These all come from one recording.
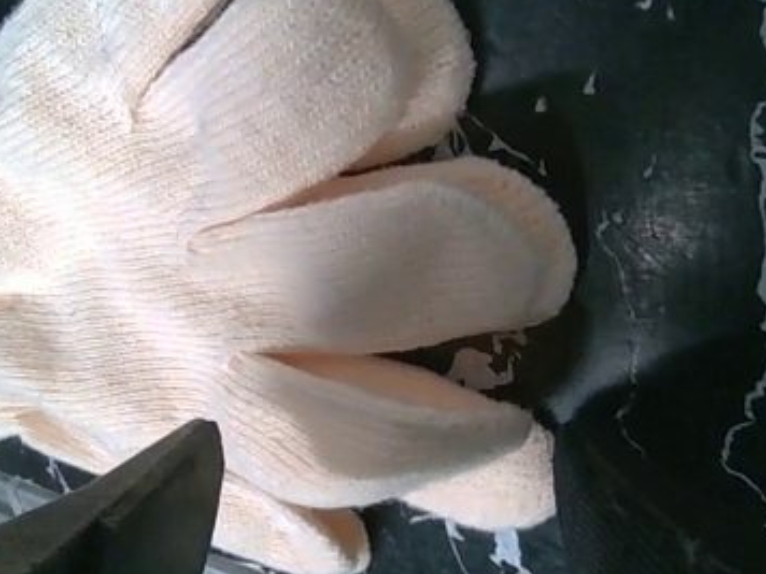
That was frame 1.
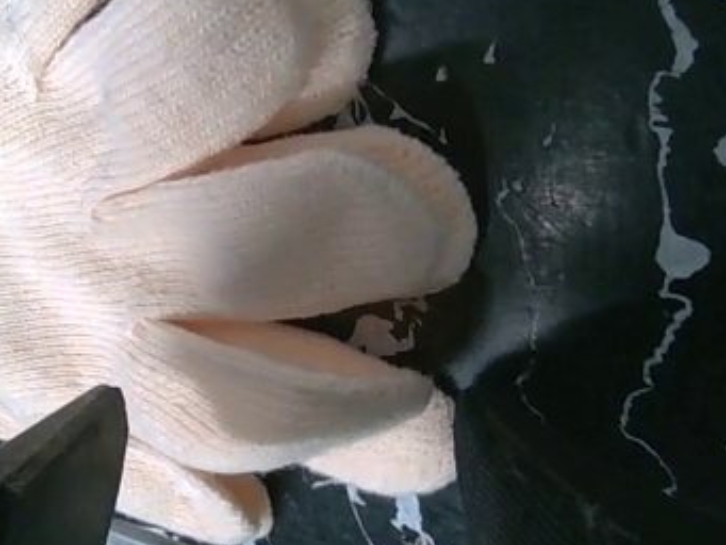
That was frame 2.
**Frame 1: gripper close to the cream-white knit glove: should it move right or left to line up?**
Left

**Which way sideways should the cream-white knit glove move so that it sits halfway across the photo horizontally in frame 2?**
Right

